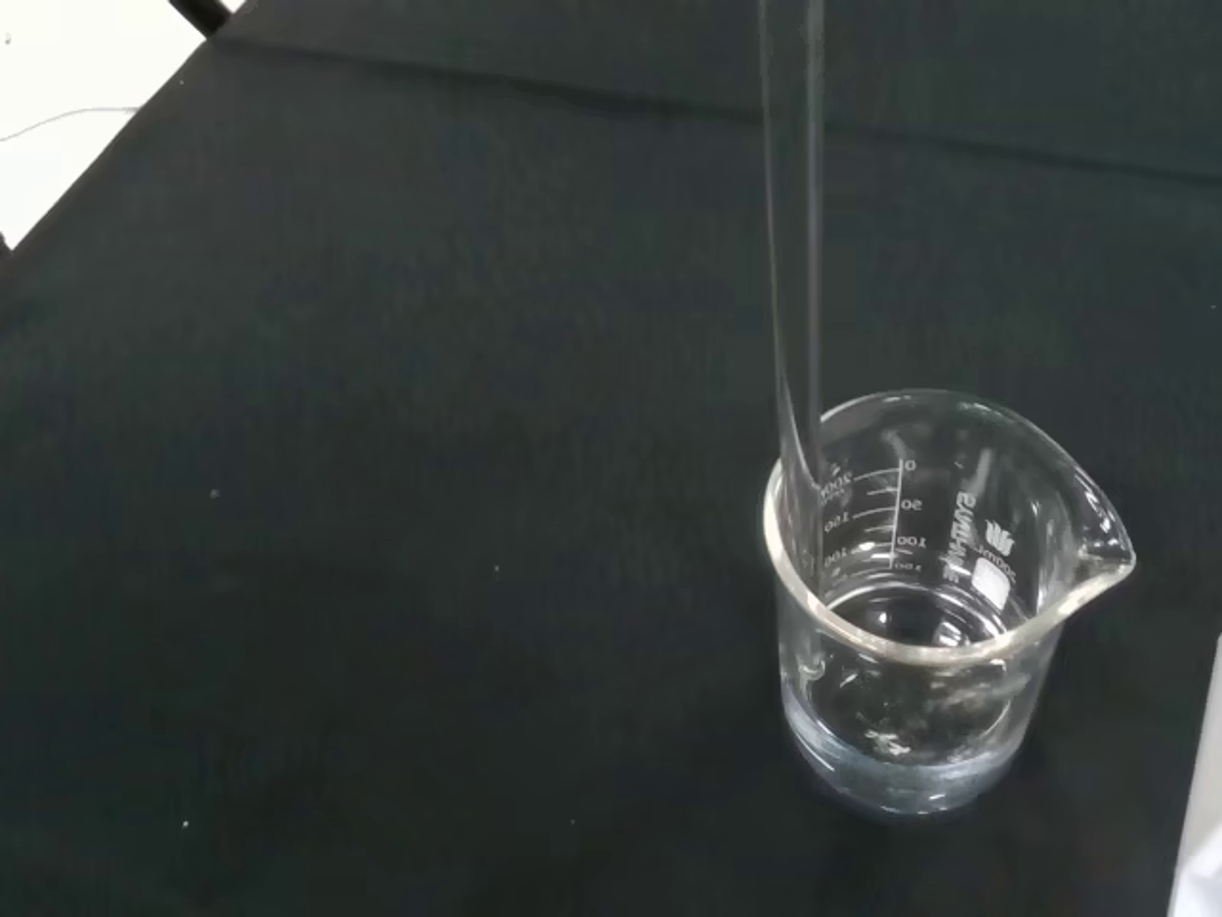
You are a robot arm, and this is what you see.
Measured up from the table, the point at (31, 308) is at 0.0 cm.
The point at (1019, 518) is 6.9 cm above the table.
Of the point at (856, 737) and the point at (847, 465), the point at (847, 465) is higher.
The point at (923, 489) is 6.3 cm above the table.
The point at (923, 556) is 3.4 cm above the table.
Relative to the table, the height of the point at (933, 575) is 2.8 cm.
